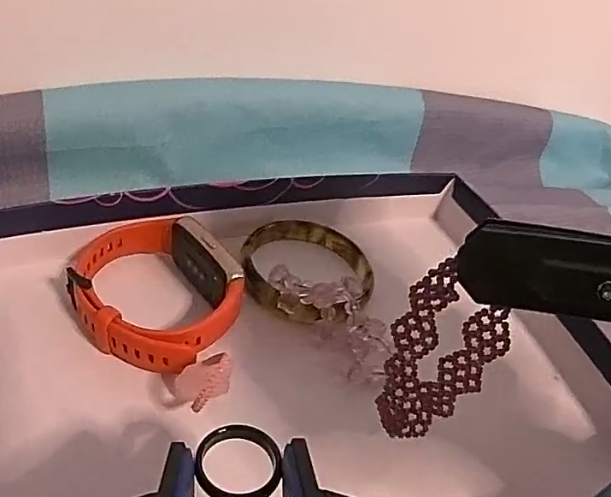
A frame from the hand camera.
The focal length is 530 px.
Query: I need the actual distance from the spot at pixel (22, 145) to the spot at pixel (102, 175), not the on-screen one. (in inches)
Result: about 1.9 in
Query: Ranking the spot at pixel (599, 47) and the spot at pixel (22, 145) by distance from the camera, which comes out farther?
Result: the spot at pixel (599, 47)
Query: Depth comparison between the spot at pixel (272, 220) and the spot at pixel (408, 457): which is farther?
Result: the spot at pixel (272, 220)
